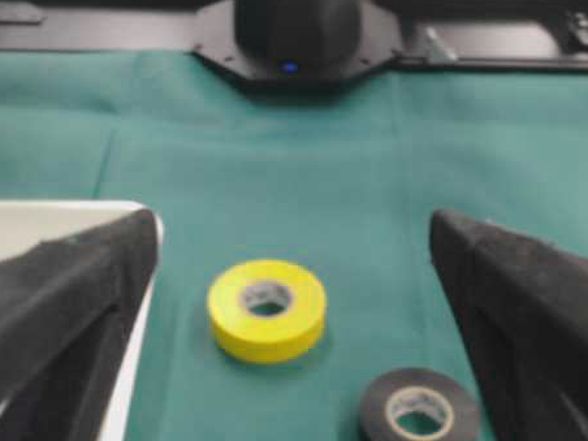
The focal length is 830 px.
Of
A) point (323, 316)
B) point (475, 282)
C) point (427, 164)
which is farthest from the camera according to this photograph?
point (427, 164)

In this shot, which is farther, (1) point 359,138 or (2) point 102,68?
(2) point 102,68

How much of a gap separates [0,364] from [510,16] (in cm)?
90.4

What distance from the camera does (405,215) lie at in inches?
24.70

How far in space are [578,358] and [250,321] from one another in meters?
0.425

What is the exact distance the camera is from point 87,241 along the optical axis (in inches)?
5.39

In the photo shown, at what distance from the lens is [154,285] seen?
0.152 meters

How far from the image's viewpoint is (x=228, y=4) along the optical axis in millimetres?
869

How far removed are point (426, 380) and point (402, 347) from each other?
0.046 metres

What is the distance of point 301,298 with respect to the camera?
530 millimetres

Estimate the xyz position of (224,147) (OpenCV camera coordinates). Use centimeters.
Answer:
(-5.8, -6.1, 69.2)

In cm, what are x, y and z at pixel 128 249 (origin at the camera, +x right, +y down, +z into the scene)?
(-2.8, 0.5, 13.8)

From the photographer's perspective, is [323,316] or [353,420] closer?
[353,420]

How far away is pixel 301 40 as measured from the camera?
765 mm

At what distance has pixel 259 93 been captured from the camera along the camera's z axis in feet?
2.507

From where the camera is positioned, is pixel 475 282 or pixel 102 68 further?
pixel 102 68

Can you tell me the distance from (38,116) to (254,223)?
0.801 ft

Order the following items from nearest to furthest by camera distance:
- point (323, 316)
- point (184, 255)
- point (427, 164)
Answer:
point (323, 316)
point (184, 255)
point (427, 164)

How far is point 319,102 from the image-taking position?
0.755m

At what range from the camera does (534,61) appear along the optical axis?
2.658 feet

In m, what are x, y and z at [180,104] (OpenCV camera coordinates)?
(-0.103, -0.104, 0.744)

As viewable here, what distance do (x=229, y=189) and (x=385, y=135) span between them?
15.3 cm

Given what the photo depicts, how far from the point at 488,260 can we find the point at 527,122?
0.639m
